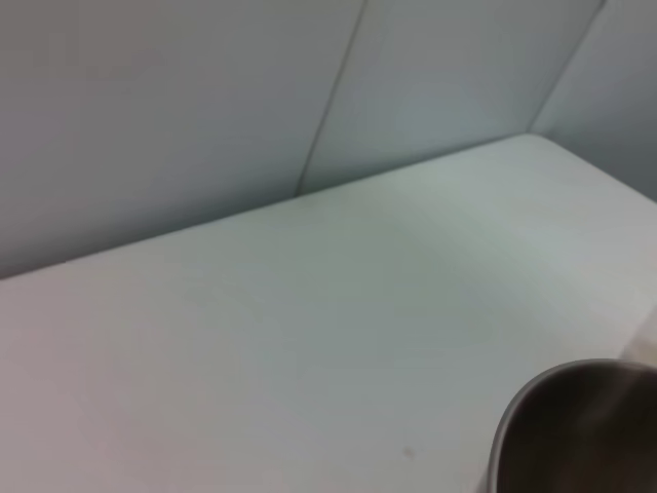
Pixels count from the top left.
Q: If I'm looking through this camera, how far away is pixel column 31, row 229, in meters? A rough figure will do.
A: 0.34 meters
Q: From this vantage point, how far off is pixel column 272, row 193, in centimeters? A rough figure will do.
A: 47 centimeters
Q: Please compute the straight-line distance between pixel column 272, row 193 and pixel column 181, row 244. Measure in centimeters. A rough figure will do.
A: 11 centimeters
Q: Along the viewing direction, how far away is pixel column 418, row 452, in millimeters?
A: 313 millimeters
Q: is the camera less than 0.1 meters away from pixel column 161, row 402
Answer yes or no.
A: no
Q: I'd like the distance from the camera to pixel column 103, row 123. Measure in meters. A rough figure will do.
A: 0.32 meters
